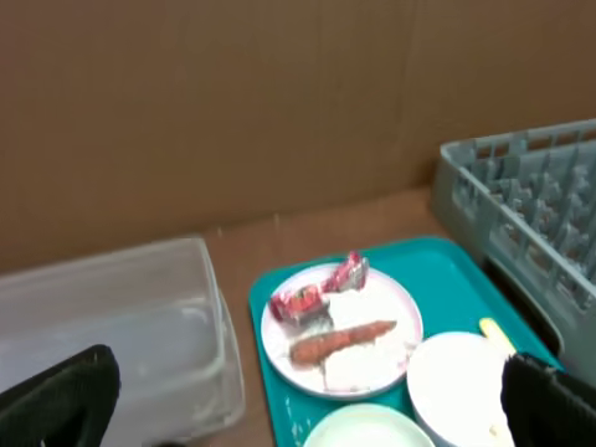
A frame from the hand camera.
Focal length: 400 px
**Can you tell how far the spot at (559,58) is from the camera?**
629 millimeters

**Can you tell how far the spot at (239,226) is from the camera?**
658 millimeters

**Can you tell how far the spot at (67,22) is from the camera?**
441 millimeters

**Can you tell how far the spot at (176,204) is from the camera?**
613 millimeters

